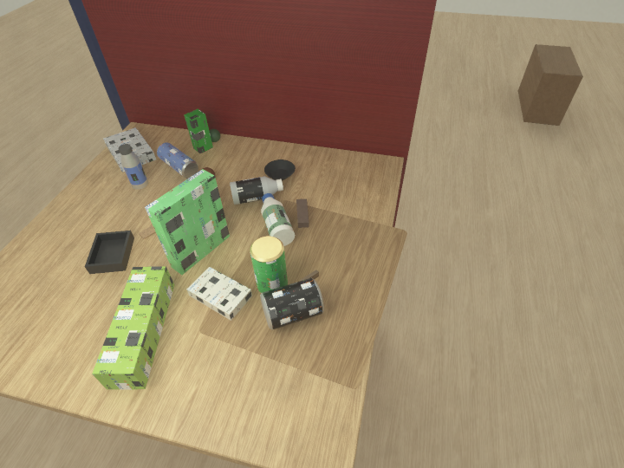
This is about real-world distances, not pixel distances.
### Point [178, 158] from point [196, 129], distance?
4.1 inches

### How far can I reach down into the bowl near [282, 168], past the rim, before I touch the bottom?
0.7 inches

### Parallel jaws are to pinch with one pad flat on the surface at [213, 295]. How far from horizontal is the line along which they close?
90 degrees

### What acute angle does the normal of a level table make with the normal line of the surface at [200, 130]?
90 degrees

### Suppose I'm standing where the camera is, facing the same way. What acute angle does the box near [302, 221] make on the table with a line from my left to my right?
86 degrees

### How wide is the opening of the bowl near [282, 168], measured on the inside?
3.2 inches

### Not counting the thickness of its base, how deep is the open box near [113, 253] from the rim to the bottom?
0.8 inches

